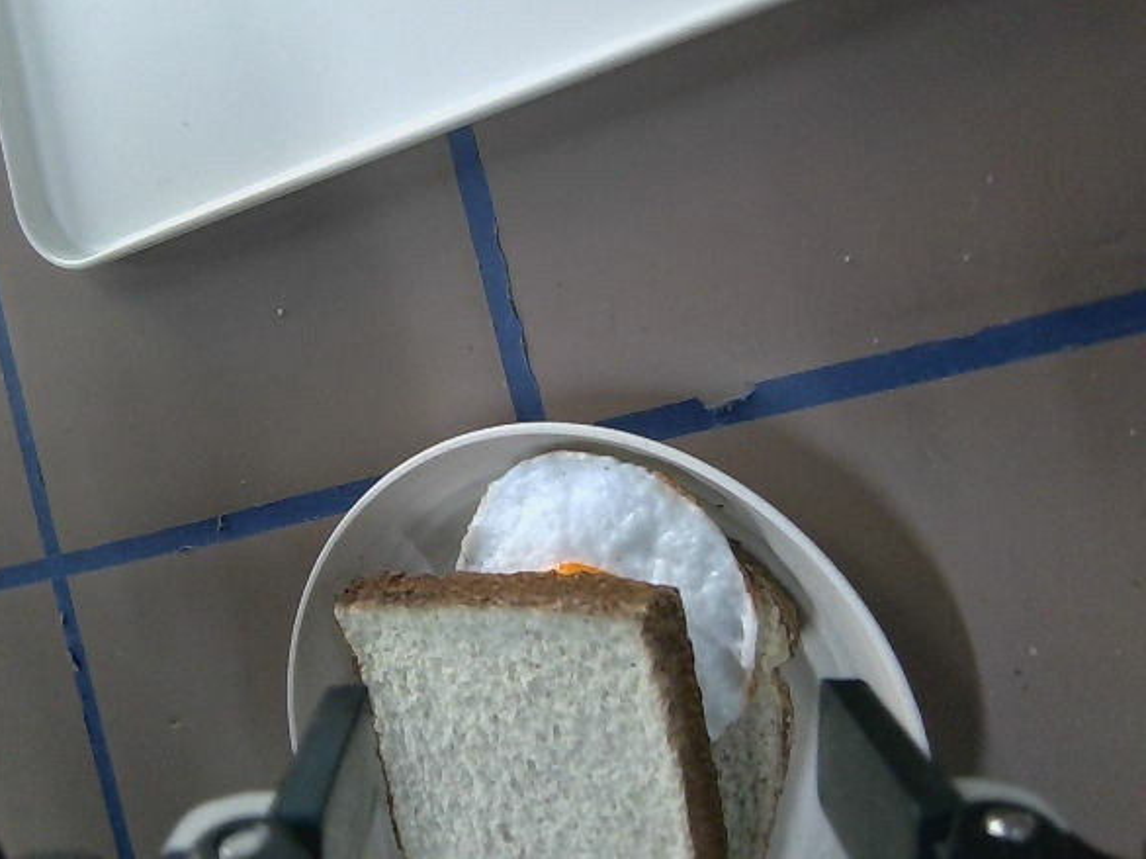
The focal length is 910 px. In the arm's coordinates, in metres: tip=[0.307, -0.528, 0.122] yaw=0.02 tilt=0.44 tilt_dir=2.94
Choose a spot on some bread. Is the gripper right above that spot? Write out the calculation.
Bread: pixel (540, 703)
Going straight down, the gripper lands at: (714, 595)
Error right in the picture ≈ -0.045 m
Error up in the picture ≈ -0.029 m
Picture right, in the arm's axes = (cos(yaw), sin(yaw)) = (cos(0.02), sin(0.02)) = (1.000, 0.020)
Picture up, in the arm's axes = (-sin(yaw), cos(yaw)) = (-0.020, 1.000)
Move = error right · picture right + error up · picture up = -0.045 · (1.000, 0.020) + (-0.029) · (-0.020, 1.000) = (-0.044, -0.030) m
New position = tip + move = (0.307, -0.528) + (-0.044, -0.030) = (0.263, -0.558) m
Length of the move = √((-0.044)² + (-0.030)²) = 0.053 m
Lined up (within 0.02 m)? 0.053 ≥ 0.02, so no
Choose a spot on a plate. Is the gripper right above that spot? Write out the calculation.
Plate: pixel (405, 527)
Going straight down, the gripper lands at: (714, 595)
Error right in the picture ≈ -0.101 m
Error up in the picture ≈ 0.012 m
Picture right, in the arm's axes = (cos(yaw), sin(yaw)) = (cos(0.02), sin(0.02)) = (1.000, 0.020)
Picture up, in the arm's axes = (-sin(yaw), cos(yaw)) = (-0.020, 1.000)
Move = error right · picture right + error up · picture up = -0.101 · (1.000, 0.020) + 0.012 · (-0.020, 1.000) = (-0.101, 0.010) m
New position = tip + move = (0.307, -0.528) + (-0.101, 0.010) = (0.206, -0.518) m
Length of the move = √((-0.101)² + 0.010²) = 0.101 m
Lined up (within 0.02 m)? 0.101 ≥ 0.02, so no
